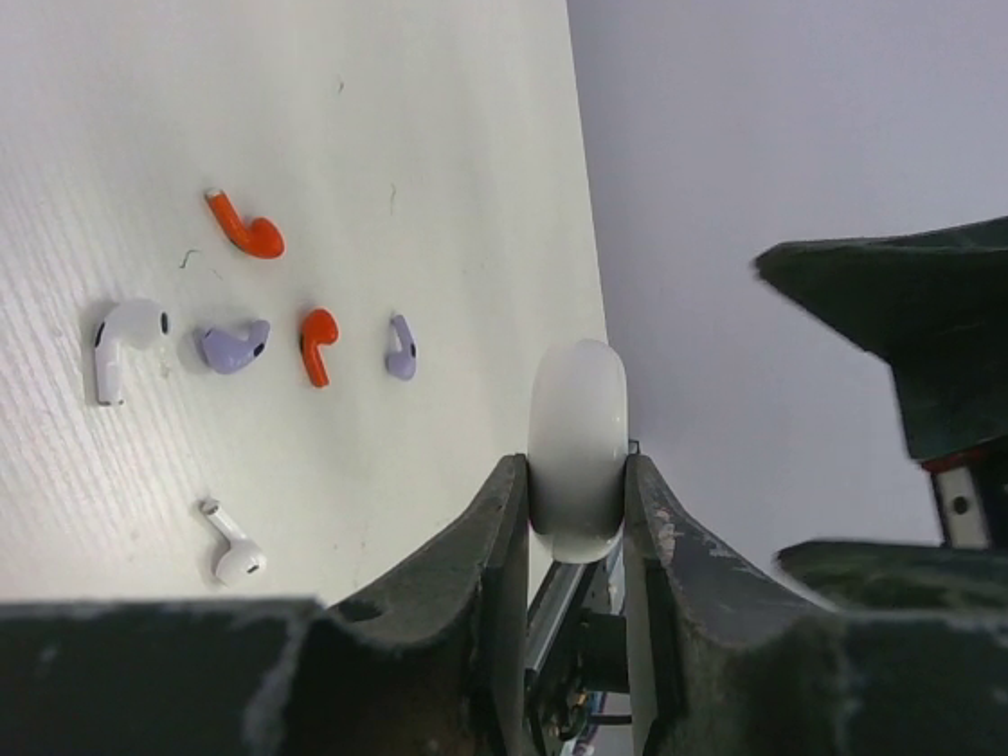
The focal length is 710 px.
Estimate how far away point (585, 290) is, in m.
0.684
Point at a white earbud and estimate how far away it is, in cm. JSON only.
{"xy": [137, 321], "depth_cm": 20.4}
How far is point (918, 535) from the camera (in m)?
0.817
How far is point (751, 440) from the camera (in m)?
0.831
